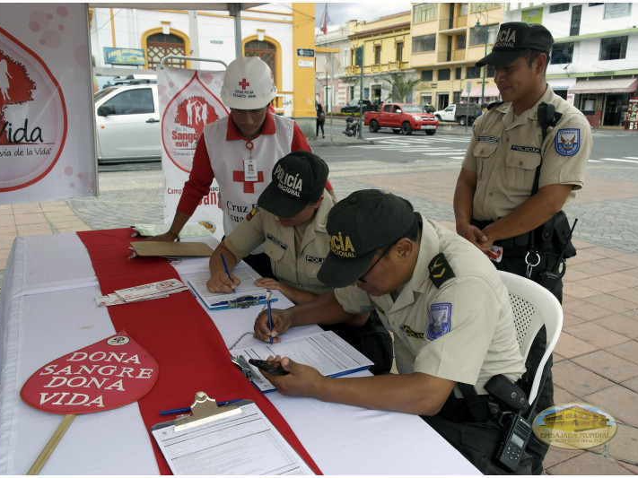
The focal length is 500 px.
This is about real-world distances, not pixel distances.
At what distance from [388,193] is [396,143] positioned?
15244mm

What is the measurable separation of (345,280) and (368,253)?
82 millimetres

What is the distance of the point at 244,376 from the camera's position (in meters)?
1.26

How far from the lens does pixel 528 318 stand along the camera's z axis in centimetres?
153

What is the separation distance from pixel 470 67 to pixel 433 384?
3372 cm

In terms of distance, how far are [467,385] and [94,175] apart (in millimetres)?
2804

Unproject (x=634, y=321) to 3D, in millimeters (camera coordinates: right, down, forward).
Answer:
(1930, 504, 3047)

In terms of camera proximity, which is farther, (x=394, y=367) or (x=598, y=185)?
(x=598, y=185)

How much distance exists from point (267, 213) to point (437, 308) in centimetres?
107

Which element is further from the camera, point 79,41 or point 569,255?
point 79,41

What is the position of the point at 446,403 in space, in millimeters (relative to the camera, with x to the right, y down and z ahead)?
(337, 434, 1327)

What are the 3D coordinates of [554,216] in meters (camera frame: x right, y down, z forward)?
(0.95, -0.09, 2.01)

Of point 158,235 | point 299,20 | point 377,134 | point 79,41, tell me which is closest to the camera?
point 158,235

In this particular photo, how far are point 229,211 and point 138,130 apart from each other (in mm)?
7275

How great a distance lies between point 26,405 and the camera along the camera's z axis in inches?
44.1

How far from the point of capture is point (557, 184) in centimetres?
194

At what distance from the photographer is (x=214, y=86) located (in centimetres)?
390

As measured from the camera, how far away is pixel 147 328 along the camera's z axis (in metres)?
1.52

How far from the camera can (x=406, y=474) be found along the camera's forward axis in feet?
3.06

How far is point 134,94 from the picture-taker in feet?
29.3

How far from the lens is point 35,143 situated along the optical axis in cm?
303

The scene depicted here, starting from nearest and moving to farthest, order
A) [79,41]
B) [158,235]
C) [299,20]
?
[158,235] < [79,41] < [299,20]
